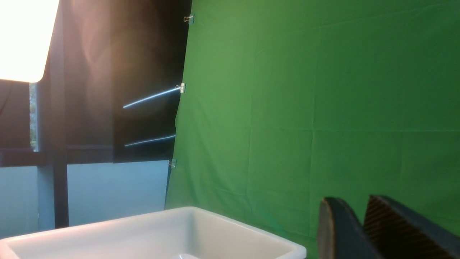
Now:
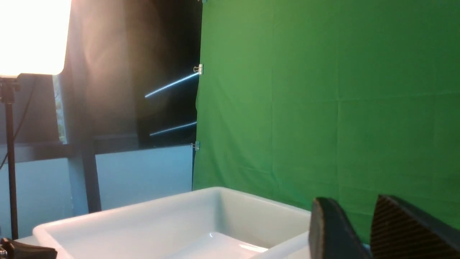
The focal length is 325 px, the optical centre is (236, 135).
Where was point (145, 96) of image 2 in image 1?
[123, 107]
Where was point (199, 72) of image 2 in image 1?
[181, 90]
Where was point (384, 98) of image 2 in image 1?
[356, 131]
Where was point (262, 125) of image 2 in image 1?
[240, 147]
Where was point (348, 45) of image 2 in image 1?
[326, 78]
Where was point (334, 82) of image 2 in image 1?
[311, 112]
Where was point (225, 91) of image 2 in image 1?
[206, 111]
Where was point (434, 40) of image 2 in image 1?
[405, 82]
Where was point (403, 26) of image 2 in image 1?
[377, 65]
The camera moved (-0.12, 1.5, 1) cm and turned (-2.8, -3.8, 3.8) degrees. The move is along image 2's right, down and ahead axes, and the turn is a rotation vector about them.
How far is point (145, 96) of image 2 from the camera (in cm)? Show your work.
In image 1: (123, 107)
Lens distortion: small
With the camera's turn undone = (123, 107) rotated by (2.8, 3.8, -3.8) degrees = (144, 98)
Shift in y = 98 − 96 = 2 px, too small to triangulate
Depth by eye ≈ 114.9 cm
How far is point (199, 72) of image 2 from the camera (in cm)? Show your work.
In image 1: (181, 90)
Lens distortion: small
With the camera's turn undone = (181, 90) rotated by (2.8, 3.8, -3.8) degrees = (199, 77)
Shift in y = 77 − 72 = 5 px, too small to triangulate
Depth by eye ≈ 109.7 cm
